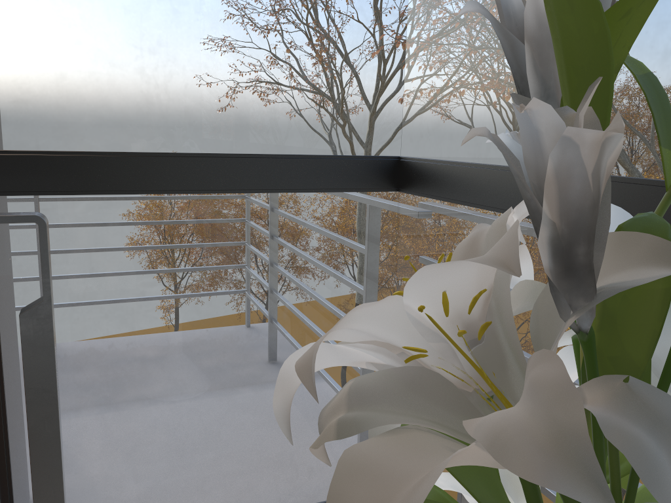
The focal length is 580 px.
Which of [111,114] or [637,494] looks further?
[111,114]

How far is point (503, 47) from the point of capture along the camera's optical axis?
35cm

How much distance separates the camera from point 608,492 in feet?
0.63

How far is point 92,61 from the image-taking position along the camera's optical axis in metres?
3.37

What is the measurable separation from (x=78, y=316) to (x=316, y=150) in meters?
1.90

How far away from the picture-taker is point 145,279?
3630 millimetres

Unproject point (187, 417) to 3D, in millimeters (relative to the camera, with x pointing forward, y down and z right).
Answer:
(6132, 1814, -1559)

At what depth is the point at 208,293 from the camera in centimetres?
713

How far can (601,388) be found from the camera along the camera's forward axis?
22cm

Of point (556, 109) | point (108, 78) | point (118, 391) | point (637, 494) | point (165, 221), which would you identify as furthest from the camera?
point (165, 221)

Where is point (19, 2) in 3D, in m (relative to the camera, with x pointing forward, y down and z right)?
(3.25, -1.36, -1.77)

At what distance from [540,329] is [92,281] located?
11.4 ft

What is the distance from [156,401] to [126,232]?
3.09 metres

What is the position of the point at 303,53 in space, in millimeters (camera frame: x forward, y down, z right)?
(3981, -1318, -222)

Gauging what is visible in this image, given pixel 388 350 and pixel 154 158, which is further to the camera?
pixel 154 158

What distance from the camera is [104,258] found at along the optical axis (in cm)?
342

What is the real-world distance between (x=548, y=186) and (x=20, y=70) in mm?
3683

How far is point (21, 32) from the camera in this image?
326 centimetres

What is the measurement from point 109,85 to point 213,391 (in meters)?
4.01

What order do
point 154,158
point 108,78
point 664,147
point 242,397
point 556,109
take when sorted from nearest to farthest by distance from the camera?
1. point 556,109
2. point 664,147
3. point 154,158
4. point 108,78
5. point 242,397

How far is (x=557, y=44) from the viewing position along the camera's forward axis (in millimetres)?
292

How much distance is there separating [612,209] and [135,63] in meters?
3.57

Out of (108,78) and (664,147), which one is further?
(108,78)
